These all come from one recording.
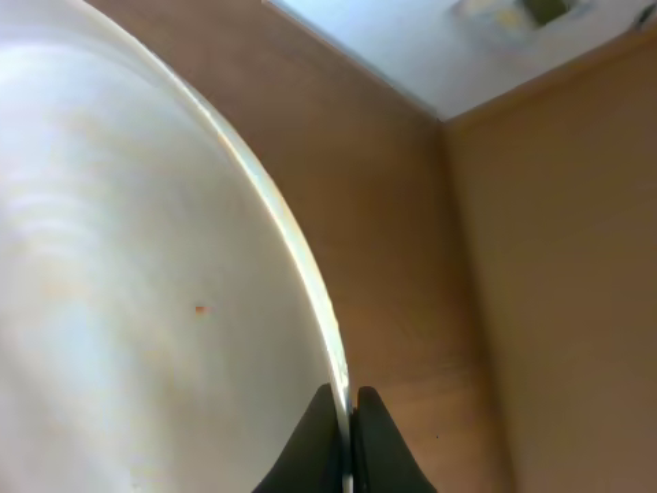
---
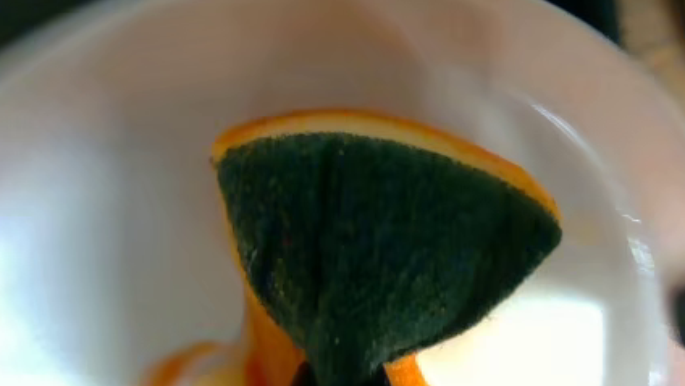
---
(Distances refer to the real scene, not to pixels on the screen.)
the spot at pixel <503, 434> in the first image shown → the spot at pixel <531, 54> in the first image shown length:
53.9 cm
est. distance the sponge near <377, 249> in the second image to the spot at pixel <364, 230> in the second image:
0.4 cm
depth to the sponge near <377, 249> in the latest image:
8.7 cm
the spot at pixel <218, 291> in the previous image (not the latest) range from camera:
12.1 cm
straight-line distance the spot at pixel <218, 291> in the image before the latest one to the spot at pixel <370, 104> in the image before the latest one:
52.4 cm
